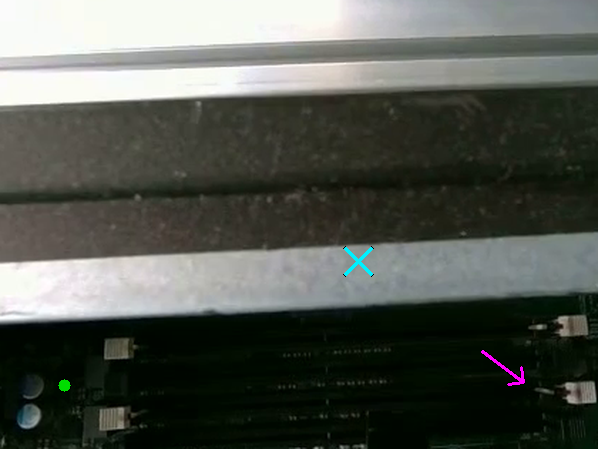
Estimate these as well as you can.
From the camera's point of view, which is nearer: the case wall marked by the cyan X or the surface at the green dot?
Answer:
the case wall marked by the cyan X
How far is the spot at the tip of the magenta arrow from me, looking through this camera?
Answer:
7.2 inches
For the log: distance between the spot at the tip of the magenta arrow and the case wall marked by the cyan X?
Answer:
6.3 inches
